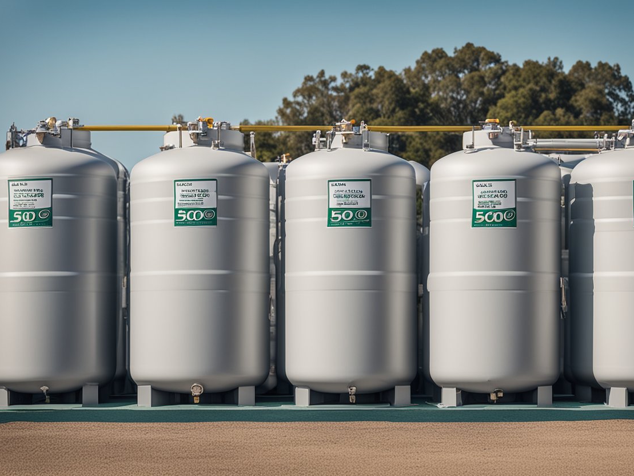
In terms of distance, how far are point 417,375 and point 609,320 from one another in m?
2.56

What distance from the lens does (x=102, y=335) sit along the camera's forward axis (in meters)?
11.7

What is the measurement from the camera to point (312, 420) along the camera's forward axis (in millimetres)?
10384

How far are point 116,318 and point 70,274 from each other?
87cm

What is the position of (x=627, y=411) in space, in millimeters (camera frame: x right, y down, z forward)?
(3255, 1819, 10861)

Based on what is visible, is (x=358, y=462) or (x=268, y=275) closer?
(x=358, y=462)

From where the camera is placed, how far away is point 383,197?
1116cm

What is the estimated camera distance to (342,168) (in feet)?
36.6

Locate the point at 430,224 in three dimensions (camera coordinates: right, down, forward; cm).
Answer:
(126, -15, 1147)

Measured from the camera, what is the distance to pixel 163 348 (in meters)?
11.2

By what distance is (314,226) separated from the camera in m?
11.2

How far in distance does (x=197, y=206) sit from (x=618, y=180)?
14.8ft

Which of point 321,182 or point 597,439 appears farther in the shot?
point 321,182

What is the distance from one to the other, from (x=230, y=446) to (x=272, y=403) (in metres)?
2.68

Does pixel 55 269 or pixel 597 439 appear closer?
pixel 597 439

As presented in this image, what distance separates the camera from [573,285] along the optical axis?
11.5 m

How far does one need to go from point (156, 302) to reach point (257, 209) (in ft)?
4.92

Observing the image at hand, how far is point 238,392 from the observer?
1137 cm

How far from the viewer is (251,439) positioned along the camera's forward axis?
30.5 feet

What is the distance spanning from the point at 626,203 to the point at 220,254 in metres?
4.38

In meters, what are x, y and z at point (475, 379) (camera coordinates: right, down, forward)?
(1.68, 1.50, 11.02)
